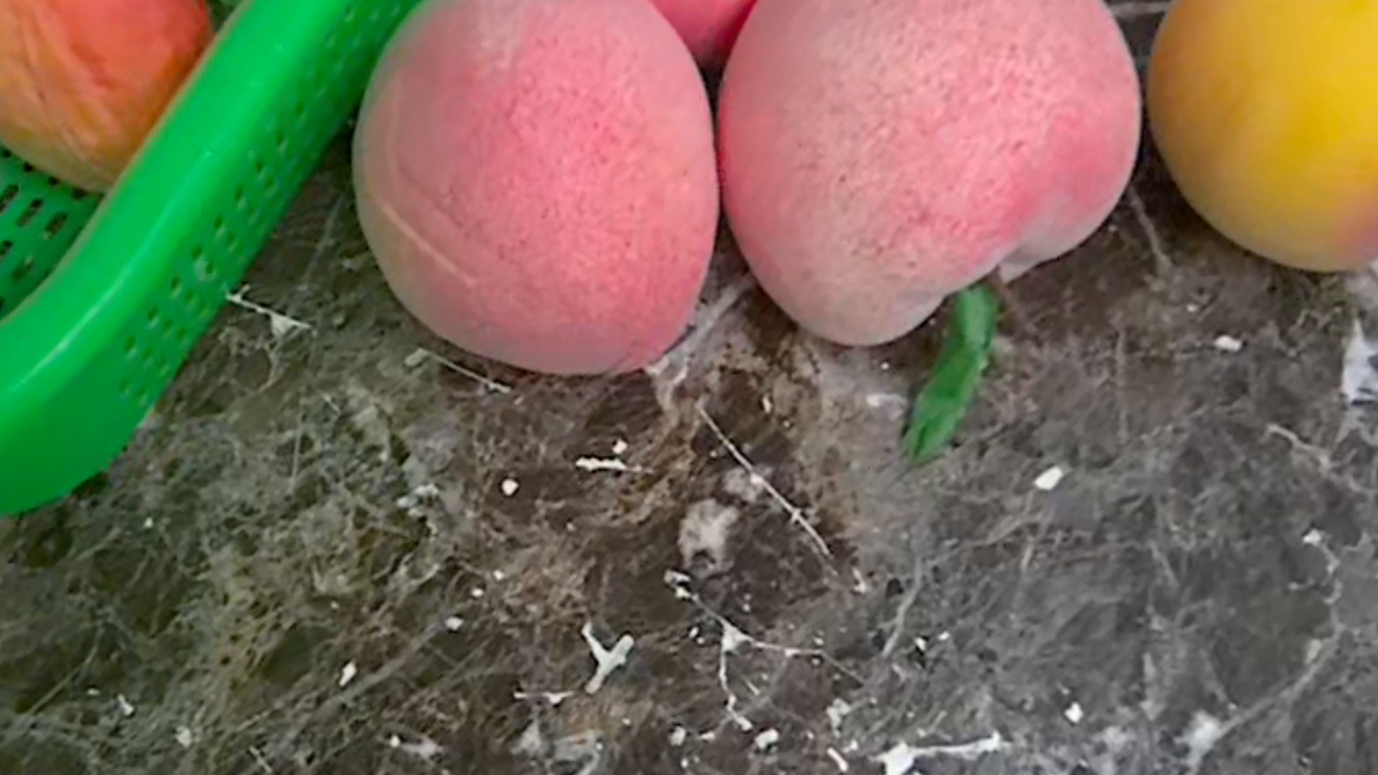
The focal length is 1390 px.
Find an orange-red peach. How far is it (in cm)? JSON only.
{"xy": [58, 11], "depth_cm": 26.7}
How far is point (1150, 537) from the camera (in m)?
0.305
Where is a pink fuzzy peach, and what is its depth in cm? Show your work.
Pixel: (936, 70)
Edges: (725, 208), (1111, 14)
Apparent size = √((1111 - 725)² + (208 - 14)²) = 432 px
Actual size ≈ 8.0 cm
Distance = focal length × actual size / apparent size = 1390 × 8.0 / 432 = 25.7 cm
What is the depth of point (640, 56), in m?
0.265
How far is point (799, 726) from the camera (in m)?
0.287
